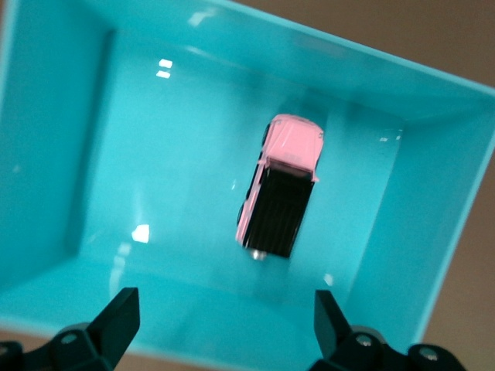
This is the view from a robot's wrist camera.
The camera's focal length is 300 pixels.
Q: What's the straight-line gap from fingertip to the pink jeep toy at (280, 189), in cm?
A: Around 10.6cm, I'd say.
